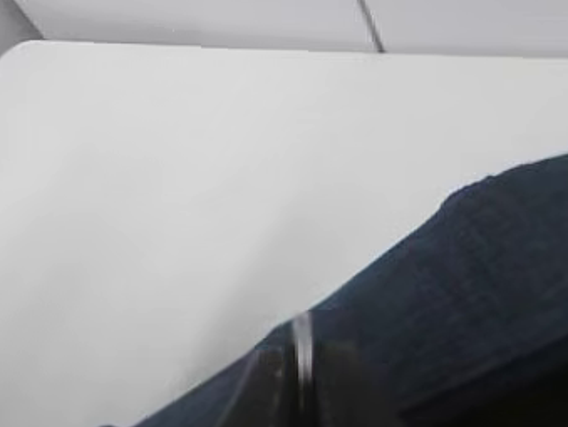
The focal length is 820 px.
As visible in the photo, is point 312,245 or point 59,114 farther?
point 59,114

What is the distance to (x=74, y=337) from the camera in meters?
0.546

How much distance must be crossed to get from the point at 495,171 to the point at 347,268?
0.342 ft

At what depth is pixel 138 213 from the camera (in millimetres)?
601

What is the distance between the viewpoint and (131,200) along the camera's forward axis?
2.015 ft

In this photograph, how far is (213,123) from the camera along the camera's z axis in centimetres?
63.1

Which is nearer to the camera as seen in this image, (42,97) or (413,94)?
(413,94)

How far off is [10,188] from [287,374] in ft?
2.076

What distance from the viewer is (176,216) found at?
58.0 cm

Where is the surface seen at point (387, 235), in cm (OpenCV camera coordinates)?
(6.2, 1.3, 48.7)

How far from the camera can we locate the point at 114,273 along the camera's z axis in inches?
22.42

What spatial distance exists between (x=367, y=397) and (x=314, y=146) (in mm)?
472

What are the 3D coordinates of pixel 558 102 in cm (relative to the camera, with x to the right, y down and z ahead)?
(16.5, -6.6, 49.0)

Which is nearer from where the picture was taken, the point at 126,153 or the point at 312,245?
the point at 312,245

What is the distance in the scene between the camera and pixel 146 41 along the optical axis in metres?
0.719

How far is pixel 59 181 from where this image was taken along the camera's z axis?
2.194 feet

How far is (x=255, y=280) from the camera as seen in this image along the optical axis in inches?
20.07

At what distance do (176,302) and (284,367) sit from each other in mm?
428

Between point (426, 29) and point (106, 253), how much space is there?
10.60 inches

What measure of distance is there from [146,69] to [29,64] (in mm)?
165

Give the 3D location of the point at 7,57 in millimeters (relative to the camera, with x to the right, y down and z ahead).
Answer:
(-279, -157, 848)
